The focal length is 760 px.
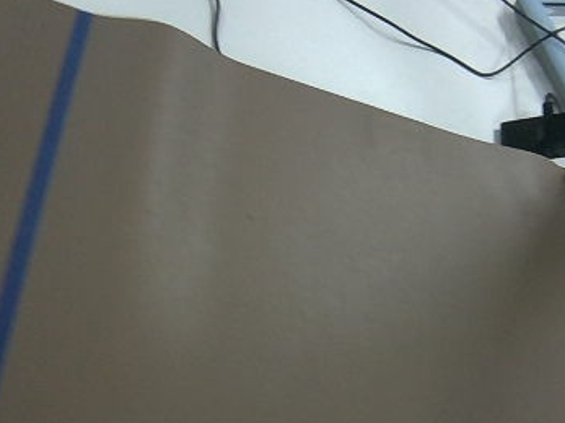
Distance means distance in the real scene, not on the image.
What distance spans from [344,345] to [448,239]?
11.6cm

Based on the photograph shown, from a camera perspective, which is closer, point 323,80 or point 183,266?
point 183,266

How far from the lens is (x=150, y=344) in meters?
0.395

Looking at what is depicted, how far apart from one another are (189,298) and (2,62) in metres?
0.177

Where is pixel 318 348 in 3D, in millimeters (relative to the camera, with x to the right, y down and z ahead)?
(20, 78, 427)

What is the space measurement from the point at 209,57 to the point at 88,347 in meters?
0.212

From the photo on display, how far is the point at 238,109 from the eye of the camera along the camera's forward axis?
491 mm

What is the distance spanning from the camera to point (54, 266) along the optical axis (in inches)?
15.66

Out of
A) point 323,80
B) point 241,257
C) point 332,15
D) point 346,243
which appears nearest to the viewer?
point 241,257

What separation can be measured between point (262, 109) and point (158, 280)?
144 mm

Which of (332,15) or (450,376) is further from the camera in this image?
(332,15)

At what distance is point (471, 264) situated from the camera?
49.8cm

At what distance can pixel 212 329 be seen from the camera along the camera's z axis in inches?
16.18

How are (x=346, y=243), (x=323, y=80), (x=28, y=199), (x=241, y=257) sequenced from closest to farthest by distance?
(x=28, y=199) < (x=241, y=257) < (x=346, y=243) < (x=323, y=80)

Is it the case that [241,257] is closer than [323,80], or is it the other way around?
[241,257]

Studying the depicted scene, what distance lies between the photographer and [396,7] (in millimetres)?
765

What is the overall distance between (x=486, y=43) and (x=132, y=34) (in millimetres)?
431

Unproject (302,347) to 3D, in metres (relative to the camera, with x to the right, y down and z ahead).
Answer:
(0.011, 0.077, 0.424)

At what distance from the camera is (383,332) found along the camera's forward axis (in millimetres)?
448

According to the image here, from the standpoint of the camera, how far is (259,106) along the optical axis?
49.8 centimetres

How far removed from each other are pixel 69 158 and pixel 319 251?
0.156 metres

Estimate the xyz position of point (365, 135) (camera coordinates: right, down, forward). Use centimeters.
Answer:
(5.7, -5.2, 52.0)

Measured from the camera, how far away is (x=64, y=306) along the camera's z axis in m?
0.389
